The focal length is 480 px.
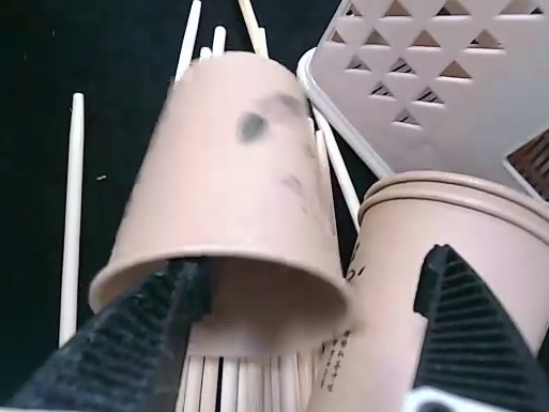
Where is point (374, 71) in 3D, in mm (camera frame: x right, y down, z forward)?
(44, -59, 213)

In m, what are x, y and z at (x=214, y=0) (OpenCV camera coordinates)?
(-0.032, -0.111, 0.259)

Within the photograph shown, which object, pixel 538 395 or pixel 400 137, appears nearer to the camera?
pixel 538 395

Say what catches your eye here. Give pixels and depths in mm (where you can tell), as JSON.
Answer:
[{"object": "spotted cup", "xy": [230, 179]}, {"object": "plain cup", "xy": [501, 257], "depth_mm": 151}]

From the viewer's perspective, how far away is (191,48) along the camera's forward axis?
241 millimetres

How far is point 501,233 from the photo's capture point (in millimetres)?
152

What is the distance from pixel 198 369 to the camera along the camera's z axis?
186 millimetres

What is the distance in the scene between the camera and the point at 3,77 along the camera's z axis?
0.21 m

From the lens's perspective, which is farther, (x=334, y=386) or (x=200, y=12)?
(x=200, y=12)

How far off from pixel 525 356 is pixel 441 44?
0.13 m

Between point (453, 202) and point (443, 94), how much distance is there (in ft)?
0.19

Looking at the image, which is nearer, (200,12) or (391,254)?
(391,254)

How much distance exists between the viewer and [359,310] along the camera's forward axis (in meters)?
0.16

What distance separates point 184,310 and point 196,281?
0.01m

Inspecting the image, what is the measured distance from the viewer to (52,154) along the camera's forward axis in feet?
0.68

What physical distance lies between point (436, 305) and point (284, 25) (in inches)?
8.09

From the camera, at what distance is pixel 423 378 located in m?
0.09

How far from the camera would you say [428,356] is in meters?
0.09
